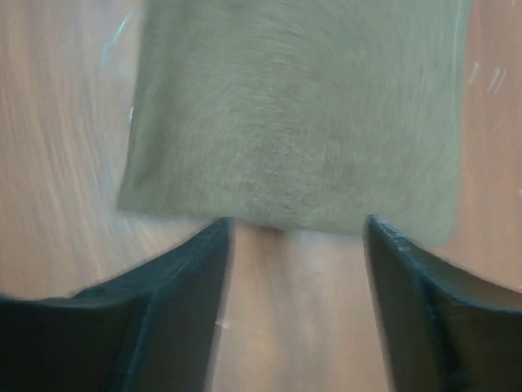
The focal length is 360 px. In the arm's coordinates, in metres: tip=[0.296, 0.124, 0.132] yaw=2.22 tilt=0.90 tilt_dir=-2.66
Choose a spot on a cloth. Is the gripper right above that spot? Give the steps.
Cloth: pixel (300, 79)
Where the gripper would land: (266, 206)
Error right in the image ≈ 0.025 m
Error up in the image ≈ 0.094 m
Image right, in the arm's axes = (cos(yaw), sin(yaw)) = (cos(2.22), sin(2.22)) = (-0.605, 0.797)
Image up, in the arm's axes = (-sin(yaw), cos(yaw)) = (-0.797, -0.605)
Move = error right * image right + error up * image up = 0.025 * (-0.605, 0.797) + 0.094 * (-0.797, -0.605) = (-0.090, -0.037) m
New position = tip + move = (0.296, 0.124) + (-0.090, -0.037) = (0.206, 0.087) m
Distance to move = sqrt((-0.090)^2 + (-0.037)^2) = 0.097 m
Lined up (within 0.02 m)? 0.097 >= 0.02, so no
